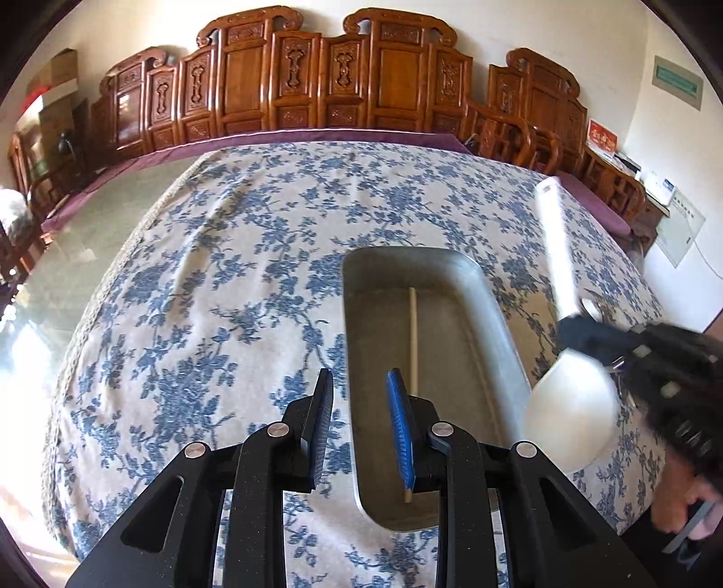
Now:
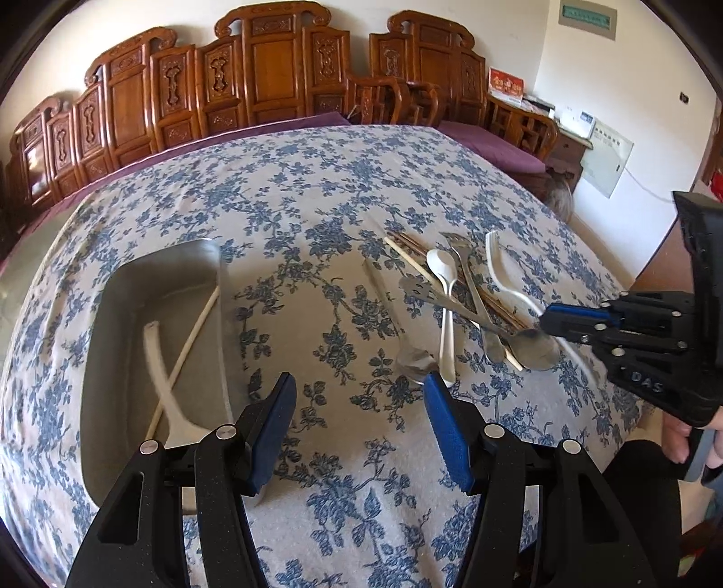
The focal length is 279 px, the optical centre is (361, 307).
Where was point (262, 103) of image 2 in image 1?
[384, 108]
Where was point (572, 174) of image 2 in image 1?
[648, 238]
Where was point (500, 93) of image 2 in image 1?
[596, 147]
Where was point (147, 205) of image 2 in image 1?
[309, 183]
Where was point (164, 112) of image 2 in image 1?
[282, 92]
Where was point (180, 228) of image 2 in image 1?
[371, 221]
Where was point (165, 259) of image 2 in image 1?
[410, 255]
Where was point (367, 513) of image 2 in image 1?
hidden
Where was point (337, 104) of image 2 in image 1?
[453, 127]
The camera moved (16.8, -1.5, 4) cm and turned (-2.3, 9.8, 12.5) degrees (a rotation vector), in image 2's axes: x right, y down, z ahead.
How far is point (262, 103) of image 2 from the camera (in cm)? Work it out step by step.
Same point in image 1: (384, 108)
Lens distortion: too large to triangulate
Estimated depth ≈ 92.7 cm
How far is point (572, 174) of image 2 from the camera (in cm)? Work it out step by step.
Same point in image 1: (648, 238)
Lens distortion: too large to triangulate
Estimated depth ≈ 120.0 cm
